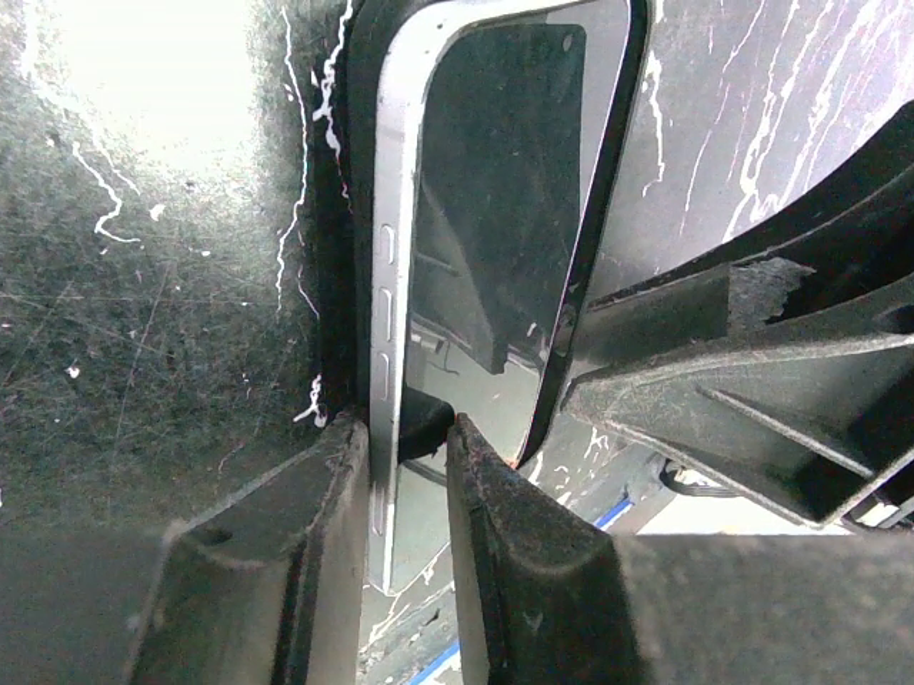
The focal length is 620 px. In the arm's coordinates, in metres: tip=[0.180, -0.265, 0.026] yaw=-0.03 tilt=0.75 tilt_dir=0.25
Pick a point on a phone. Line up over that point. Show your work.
Phone: pixel (484, 114)
Spot straight below the gripper: (407, 422)
Offset right in the image ≈ 0.022 m
Offset up in the image ≈ 0.069 m
Image right, in the arm's axes = (cos(yaw), sin(yaw)) = (cos(-0.03), sin(-0.03)) = (1.000, -0.030)
Image up, in the arm's axes = (-sin(yaw), cos(yaw)) = (0.030, 1.000)
Move = offset right × image right + offset up × image up = 0.022 × (1.000, -0.030) + 0.069 × (0.030, 1.000) = (0.024, 0.068) m
Target = tip + move = (0.180, -0.265) + (0.024, 0.068) = (0.204, -0.197) m
Length of the move = √(0.024² + 0.068²) = 0.072 m
Lined up before the move (within 0.02 m)? 0.072 ≥ 0.02, so no
